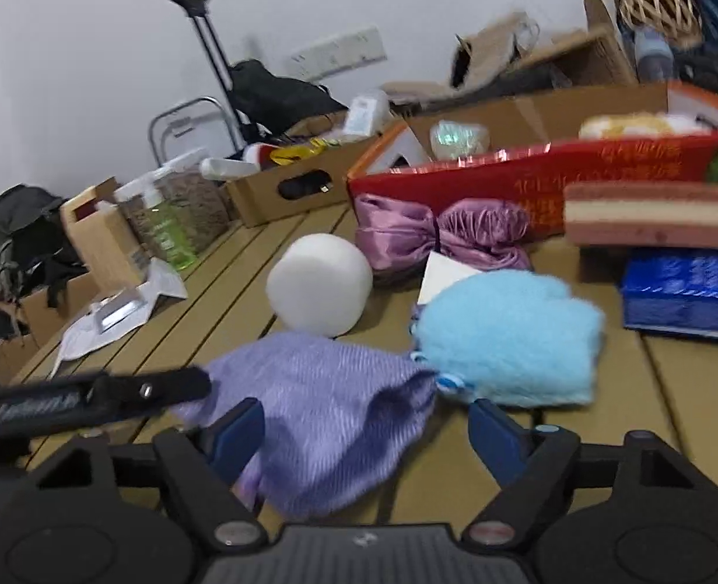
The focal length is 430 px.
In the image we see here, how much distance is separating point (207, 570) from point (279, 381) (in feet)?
0.445

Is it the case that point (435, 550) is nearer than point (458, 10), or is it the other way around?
point (435, 550)

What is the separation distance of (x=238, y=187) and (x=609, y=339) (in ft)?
1.505

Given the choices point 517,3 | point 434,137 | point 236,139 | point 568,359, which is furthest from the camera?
point 236,139

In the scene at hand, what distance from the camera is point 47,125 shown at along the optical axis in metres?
1.192

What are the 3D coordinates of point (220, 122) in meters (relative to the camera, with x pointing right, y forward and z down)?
(-0.384, 1.099, -0.471)

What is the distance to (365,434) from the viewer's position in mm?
148

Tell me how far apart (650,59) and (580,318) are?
0.589m

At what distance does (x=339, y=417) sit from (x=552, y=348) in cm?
8.7

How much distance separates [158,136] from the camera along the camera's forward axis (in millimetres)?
1160

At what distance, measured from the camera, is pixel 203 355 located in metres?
0.302

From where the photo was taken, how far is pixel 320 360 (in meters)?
0.183

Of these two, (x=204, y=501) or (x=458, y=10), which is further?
(x=458, y=10)

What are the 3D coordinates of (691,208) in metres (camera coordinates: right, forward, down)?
(0.163, 0.165, -0.043)

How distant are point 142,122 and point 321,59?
0.599 metres

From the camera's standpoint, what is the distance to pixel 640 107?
14.63 inches

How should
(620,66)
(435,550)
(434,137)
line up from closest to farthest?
(435,550) < (434,137) < (620,66)

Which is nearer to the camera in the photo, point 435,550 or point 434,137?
point 435,550

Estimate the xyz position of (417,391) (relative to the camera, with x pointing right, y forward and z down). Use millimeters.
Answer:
(22, 164, 38)

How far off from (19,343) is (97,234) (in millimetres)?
819

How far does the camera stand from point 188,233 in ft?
1.701

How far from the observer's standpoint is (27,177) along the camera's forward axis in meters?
1.322

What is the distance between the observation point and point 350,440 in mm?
144
